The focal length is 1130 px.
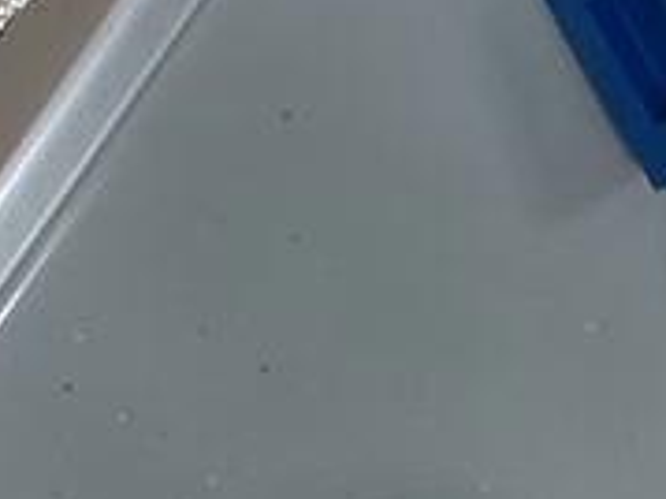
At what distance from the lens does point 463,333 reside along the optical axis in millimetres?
187

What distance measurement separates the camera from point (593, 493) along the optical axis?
0.675 ft

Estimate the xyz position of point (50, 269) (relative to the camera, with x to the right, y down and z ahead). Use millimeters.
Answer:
(-40, 3, 159)

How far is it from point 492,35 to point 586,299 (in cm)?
4.9

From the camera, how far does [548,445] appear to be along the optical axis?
199 millimetres

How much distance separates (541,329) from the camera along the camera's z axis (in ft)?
0.630

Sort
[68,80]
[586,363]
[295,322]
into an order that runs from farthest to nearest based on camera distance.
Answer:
[586,363], [295,322], [68,80]

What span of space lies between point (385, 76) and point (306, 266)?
31 millimetres

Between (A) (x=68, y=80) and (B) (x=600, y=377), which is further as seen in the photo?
(B) (x=600, y=377)

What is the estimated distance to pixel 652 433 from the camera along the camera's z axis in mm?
207

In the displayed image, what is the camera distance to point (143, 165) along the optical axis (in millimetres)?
160

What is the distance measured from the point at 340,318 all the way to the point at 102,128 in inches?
1.89

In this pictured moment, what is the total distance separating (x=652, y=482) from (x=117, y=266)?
0.109m

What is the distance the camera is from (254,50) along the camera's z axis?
0.528 feet

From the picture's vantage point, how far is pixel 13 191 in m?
0.154

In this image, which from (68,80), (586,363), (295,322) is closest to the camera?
(68,80)

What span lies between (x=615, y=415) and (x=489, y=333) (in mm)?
32

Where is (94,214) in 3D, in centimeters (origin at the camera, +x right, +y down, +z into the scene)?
(-3.3, -0.5, 15.9)

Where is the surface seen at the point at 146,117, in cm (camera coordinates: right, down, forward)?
(-2.6, -1.8, 15.8)

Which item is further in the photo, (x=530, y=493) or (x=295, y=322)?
(x=530, y=493)

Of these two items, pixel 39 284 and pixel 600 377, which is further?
pixel 600 377

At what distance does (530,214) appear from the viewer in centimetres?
18.5

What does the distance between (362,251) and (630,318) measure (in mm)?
53
